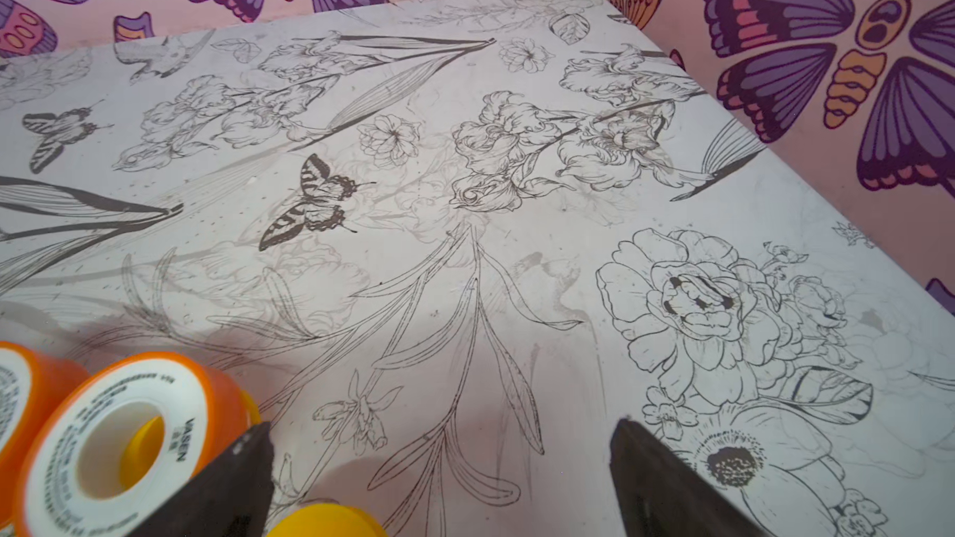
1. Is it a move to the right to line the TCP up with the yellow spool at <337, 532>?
Nope.
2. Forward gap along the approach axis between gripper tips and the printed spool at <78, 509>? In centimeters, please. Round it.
Roughly 1 cm.
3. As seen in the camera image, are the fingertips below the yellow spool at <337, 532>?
Nope.
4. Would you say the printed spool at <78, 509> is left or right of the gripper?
Left.
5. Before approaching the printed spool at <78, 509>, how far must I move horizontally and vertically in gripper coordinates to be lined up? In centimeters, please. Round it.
Left: 13 cm and down: 5 cm.
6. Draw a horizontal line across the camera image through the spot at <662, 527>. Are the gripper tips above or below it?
Above.
